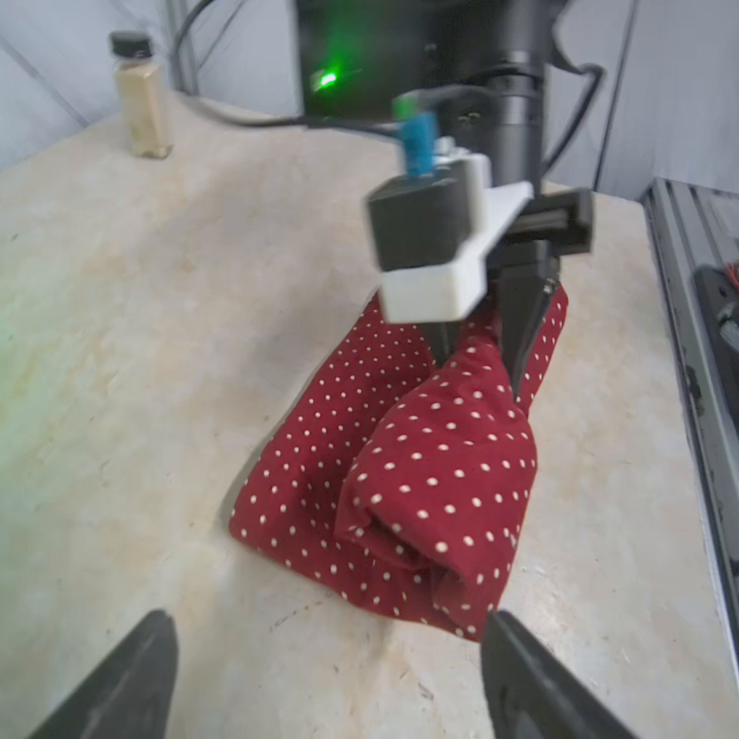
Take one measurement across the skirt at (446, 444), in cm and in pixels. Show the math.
Physical span ≈ 13.8 cm
Endpoints: (297, 402), (536, 470)
Span in the image = √((536 − 297)² + (470 − 402)²) = 248 px
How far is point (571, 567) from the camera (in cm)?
22.8
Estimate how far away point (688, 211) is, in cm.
48.3
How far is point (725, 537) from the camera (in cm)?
24.8
